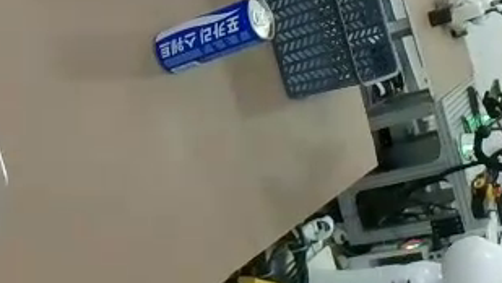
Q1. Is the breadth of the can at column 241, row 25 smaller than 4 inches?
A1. yes

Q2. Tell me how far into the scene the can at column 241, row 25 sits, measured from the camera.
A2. 608 millimetres, roughly.

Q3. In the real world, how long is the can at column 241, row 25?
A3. I'd say 142 millimetres.

